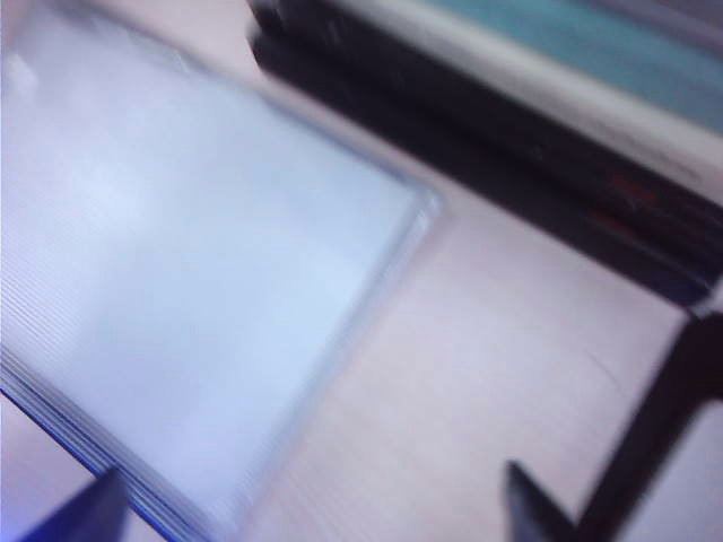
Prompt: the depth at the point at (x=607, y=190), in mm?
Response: 251 mm

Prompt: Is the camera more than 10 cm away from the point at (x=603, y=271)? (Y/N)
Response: Y

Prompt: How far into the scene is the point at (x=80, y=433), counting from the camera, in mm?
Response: 312 mm

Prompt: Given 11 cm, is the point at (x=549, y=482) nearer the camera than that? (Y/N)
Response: N

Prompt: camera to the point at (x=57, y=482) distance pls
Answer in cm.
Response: 30.9 cm

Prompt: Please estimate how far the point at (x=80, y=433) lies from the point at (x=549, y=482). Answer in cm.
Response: 27.1 cm

